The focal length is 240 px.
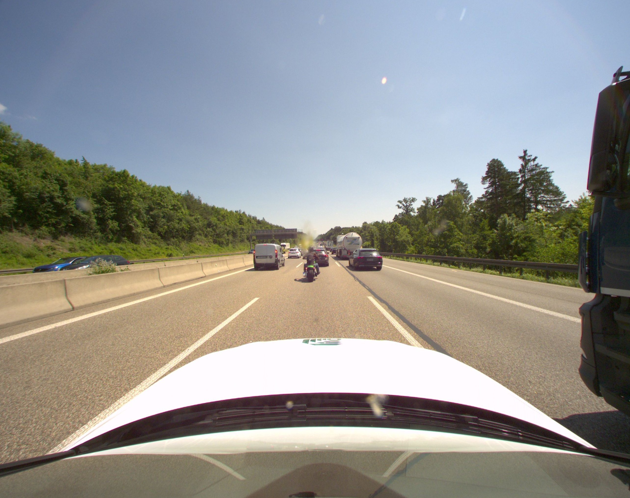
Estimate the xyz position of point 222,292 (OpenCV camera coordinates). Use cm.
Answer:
(-327, 155, 865)

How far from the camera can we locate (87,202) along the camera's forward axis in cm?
3716

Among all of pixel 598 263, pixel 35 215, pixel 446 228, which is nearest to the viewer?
pixel 598 263

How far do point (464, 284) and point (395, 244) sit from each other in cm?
5823

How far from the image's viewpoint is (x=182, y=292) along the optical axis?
28.7 feet

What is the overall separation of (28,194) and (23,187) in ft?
4.72

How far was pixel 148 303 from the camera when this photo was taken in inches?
280

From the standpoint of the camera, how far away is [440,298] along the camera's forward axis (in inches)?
270

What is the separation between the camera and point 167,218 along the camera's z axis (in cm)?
5778

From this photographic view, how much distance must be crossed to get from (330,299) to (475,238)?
43507 mm

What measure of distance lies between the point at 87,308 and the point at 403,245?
2047 inches

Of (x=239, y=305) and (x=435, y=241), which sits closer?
(x=239, y=305)

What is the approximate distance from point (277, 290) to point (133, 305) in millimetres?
4312

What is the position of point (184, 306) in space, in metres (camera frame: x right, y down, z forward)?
(-3.54, 1.54, 6.58)

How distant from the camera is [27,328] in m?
5.01

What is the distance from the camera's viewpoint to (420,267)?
55.1ft

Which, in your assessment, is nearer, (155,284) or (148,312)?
(148,312)

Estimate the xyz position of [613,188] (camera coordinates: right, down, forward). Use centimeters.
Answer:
(214, -43, 166)

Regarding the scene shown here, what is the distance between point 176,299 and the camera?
752cm

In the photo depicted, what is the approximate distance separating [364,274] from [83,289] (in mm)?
11336

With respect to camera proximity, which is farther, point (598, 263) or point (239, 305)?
point (239, 305)

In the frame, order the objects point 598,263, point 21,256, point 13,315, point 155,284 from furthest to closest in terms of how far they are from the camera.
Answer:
point 21,256 > point 155,284 > point 13,315 > point 598,263

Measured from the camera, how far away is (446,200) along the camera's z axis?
54.7 metres
